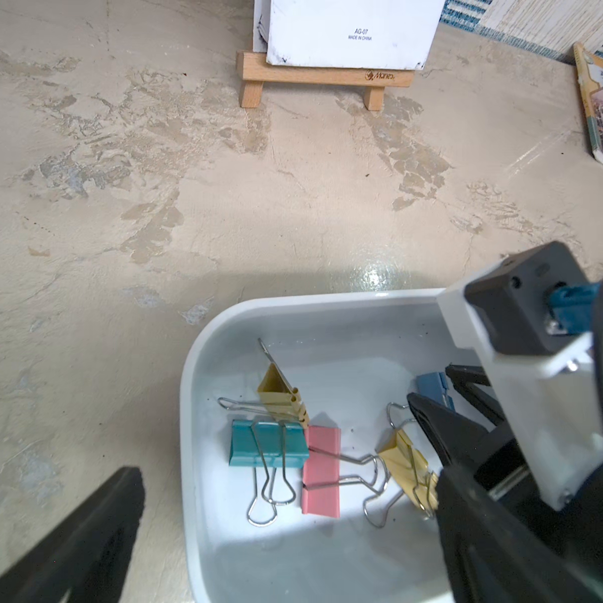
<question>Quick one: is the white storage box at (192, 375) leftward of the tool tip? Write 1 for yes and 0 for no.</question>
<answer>1</answer>
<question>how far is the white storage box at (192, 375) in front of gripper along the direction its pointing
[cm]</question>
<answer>7.7 cm</answer>
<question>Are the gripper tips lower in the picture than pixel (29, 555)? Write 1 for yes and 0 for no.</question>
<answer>0</answer>
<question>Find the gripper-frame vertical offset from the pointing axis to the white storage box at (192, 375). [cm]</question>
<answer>down: 2.8 cm</answer>
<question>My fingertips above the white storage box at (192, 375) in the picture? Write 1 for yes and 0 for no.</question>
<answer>0</answer>
